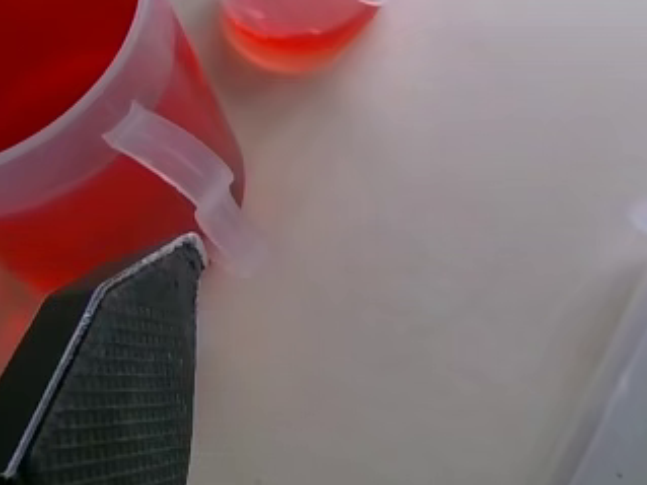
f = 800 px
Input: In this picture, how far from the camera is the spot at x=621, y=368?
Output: Depth: 0.230 m.
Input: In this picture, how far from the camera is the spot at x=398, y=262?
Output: Depth: 0.248 m.
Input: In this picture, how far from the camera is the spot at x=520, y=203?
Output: Depth: 0.253 m.
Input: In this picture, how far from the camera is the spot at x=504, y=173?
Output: Depth: 0.257 m.
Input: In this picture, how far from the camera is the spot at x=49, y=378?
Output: Depth: 0.071 m.
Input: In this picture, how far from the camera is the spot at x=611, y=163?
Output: Depth: 0.254 m.
